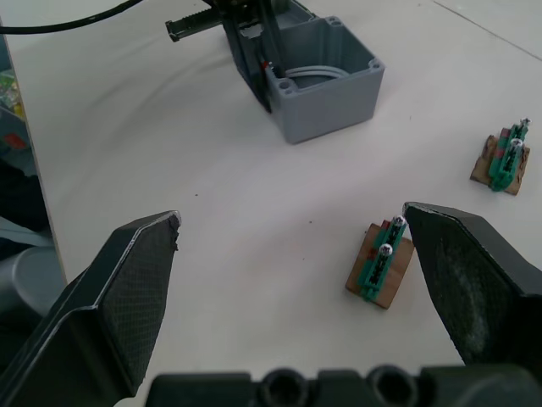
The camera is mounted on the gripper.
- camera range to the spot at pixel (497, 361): 2.5 in.
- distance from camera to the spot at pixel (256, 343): 6.8 in.
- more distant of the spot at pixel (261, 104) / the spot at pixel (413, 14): The spot at pixel (413, 14).
